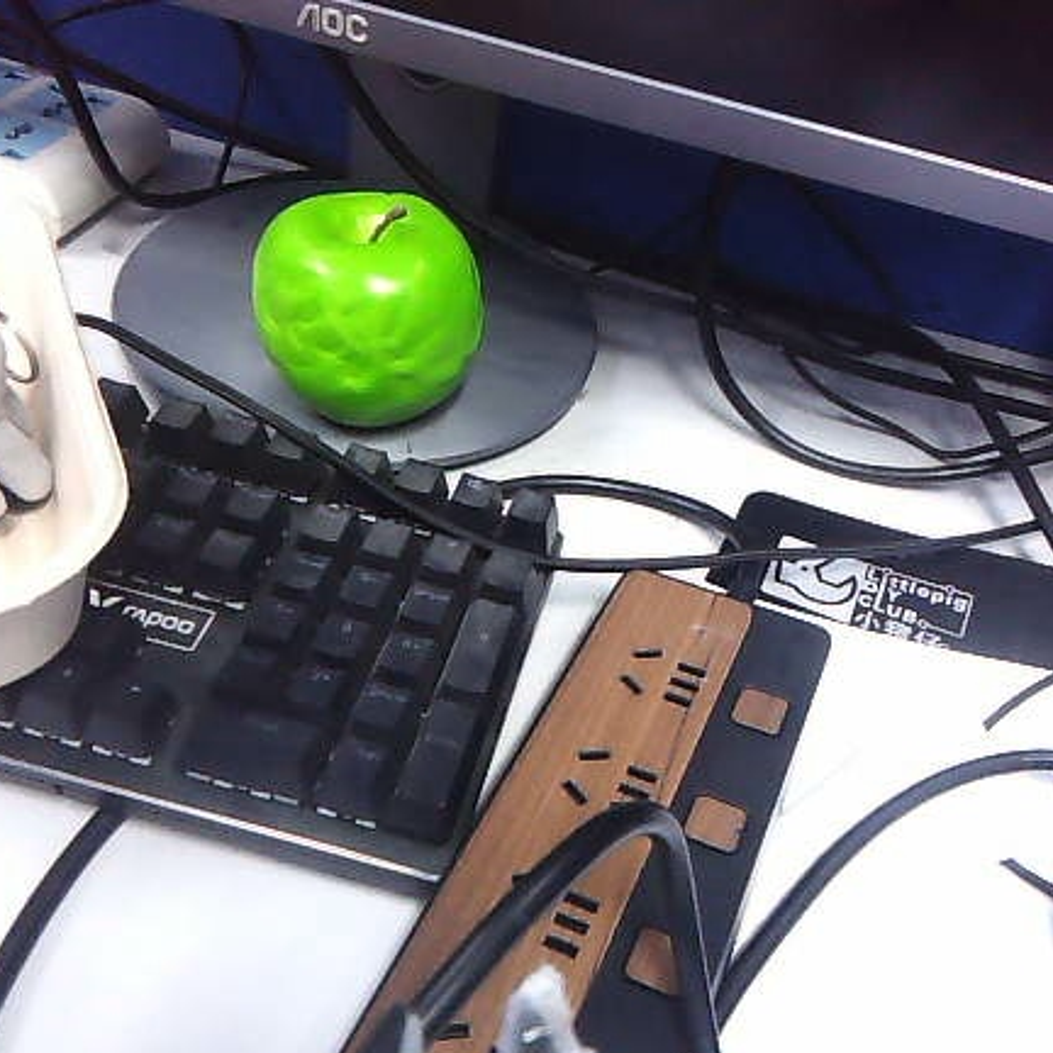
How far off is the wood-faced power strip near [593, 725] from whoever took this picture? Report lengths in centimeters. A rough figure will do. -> About 31 centimeters.
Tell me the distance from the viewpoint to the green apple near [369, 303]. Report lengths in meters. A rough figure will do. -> About 0.36 meters.
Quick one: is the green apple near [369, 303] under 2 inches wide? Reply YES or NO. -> NO.
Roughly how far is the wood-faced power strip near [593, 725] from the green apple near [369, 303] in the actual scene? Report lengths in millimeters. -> About 158 millimeters.
